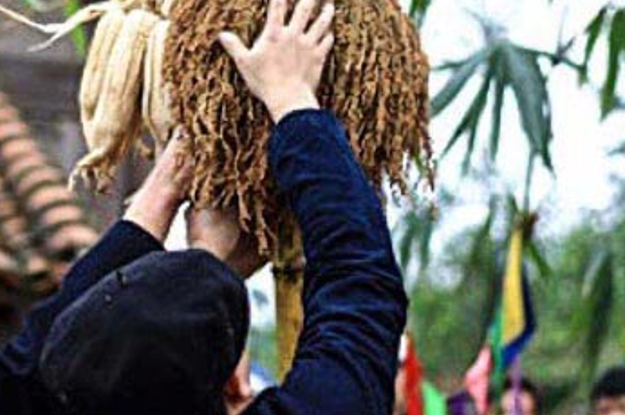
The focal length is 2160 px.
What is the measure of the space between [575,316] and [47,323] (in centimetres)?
376

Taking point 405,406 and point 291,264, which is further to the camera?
point 405,406

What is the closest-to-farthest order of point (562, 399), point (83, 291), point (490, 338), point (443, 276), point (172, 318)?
point (172, 318) → point (83, 291) → point (490, 338) → point (562, 399) → point (443, 276)

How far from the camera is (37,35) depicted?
8406 mm

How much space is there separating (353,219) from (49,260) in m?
4.54

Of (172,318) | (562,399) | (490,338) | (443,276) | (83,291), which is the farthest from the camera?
(443,276)

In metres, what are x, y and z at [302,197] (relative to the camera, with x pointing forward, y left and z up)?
(2.56, 0.01, 0.01)

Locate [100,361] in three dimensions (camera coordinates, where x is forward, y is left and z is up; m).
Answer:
(2.30, 0.23, -0.16)

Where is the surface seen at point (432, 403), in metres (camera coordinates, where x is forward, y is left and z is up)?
(6.29, -0.35, -0.56)

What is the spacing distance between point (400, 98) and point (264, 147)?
0.20 metres

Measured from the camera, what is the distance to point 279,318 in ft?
9.45

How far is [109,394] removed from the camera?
2283mm

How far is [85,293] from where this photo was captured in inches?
99.9

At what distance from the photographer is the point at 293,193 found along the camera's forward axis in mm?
2569

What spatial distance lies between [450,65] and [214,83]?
9.33 feet

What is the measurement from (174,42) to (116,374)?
0.64 meters

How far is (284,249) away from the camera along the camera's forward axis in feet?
9.18

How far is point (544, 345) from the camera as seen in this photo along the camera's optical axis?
1288 centimetres

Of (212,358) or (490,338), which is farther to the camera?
(490,338)

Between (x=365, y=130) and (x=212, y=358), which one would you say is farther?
(x=365, y=130)

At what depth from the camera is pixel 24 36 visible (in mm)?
8296

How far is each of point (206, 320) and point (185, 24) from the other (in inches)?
23.1

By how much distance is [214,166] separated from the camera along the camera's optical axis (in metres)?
2.73
